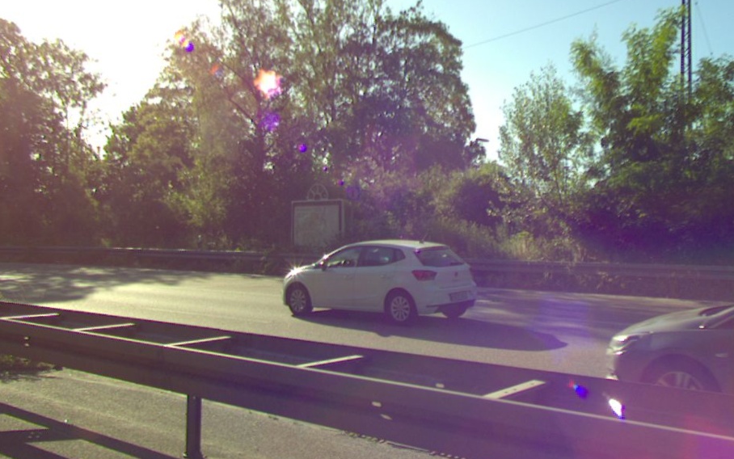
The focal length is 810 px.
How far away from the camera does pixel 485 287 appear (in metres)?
12.8

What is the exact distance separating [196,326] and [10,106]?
133ft

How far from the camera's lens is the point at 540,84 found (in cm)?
2365

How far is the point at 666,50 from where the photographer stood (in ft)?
68.8

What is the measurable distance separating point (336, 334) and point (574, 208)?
38.0ft

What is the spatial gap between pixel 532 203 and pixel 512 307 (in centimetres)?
1200

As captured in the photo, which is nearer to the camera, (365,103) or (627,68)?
(627,68)

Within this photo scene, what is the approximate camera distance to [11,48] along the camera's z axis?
167 ft

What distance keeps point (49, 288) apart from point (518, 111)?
1444 cm

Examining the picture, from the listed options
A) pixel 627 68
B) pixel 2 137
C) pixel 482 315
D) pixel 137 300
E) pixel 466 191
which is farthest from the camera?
pixel 2 137

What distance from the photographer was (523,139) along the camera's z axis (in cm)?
2281

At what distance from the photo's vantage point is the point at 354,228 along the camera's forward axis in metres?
26.3

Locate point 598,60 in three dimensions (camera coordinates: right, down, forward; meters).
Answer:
(6.07, -4.30, 20.95)

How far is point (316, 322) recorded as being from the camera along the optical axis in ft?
48.4

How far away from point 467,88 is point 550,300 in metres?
39.1

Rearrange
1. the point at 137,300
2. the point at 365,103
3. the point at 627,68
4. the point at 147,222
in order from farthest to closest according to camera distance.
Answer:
the point at 365,103
the point at 147,222
the point at 627,68
the point at 137,300

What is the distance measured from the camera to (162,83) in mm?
65038

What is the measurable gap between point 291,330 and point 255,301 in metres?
5.22

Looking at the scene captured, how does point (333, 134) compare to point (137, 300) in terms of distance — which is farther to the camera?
point (333, 134)

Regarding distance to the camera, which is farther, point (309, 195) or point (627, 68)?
point (309, 195)

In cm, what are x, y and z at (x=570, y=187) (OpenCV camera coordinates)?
(550, -110, 2166)

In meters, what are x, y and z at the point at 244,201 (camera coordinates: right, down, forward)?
(-5.02, -1.11, 33.25)

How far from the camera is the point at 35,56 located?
53629 millimetres
